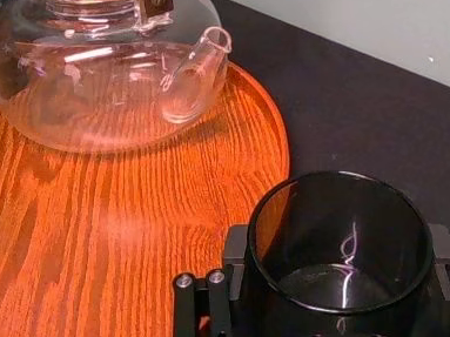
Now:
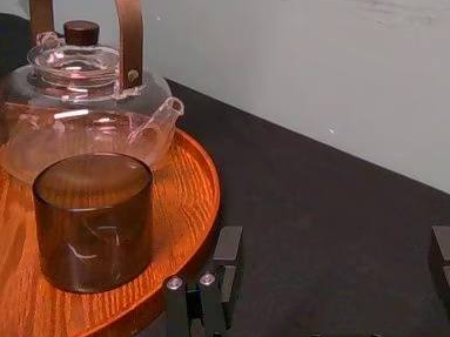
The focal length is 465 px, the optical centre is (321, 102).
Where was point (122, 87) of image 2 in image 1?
[146, 14]
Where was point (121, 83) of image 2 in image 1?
[143, 9]
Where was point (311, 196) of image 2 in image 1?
[413, 155]
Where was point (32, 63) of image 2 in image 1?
out of view
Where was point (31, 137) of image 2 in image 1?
[39, 88]
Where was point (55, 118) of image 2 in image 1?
[66, 61]
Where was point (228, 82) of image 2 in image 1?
out of view
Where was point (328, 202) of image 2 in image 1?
[437, 164]
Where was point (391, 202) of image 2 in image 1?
out of view
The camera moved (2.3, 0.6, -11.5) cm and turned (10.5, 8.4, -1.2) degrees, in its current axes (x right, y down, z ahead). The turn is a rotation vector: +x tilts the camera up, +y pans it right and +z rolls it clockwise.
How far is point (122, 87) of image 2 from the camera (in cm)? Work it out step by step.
Match in image 1: (146, 14)
Lens distortion: small
With the camera's turn undone = (146, 14) rotated by (-10.5, -8.4, 1.2) degrees = (68, 93)
Shift in x = 68 - 122 = -54 px
Pixels from centre = 68 - 321 = -253 px
Depth = (focal length * move right - pixels from centre * move ahead) / shift = (465 * 2.3 - (-253) * (-11.5)) / (-54) = (1069.5 - 2909.5) / (-54) = -1840 / (-54) = 34.1 cm
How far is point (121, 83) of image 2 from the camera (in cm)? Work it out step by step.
Match in image 1: (143, 9)
Lens distortion: small
With the camera's turn undone = (143, 9) rotated by (-10.5, -8.4, 1.2) degrees = (66, 88)
Shift in x = 66 - 121 = -55 px
Pixels from centre = 66 - 321 = -255 px
Depth = (focal length * move right - pixels from centre * move ahead) / shift = (465 * 2.3 - (-255) * (-11.5)) / (-55) = (1069.5 - 2932.5) / (-55) = -1863 / (-55) = 33.9 cm
